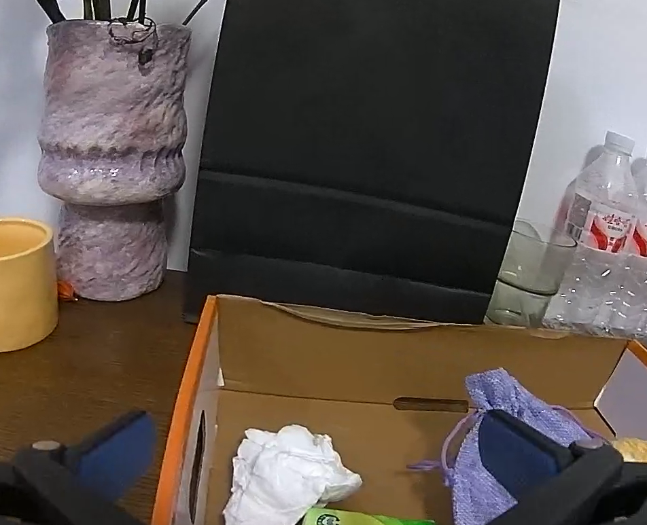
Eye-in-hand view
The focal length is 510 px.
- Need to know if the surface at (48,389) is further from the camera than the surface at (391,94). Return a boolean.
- False
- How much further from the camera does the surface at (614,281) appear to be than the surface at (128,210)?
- How much farther the surface at (614,281) is than the surface at (128,210) from the camera: 8.7 cm.
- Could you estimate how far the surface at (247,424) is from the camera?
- The estimated depth of the surface at (247,424) from the camera is 30.9 cm.
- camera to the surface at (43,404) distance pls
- The distance from the camera to the surface at (43,404) is 28.7 cm.
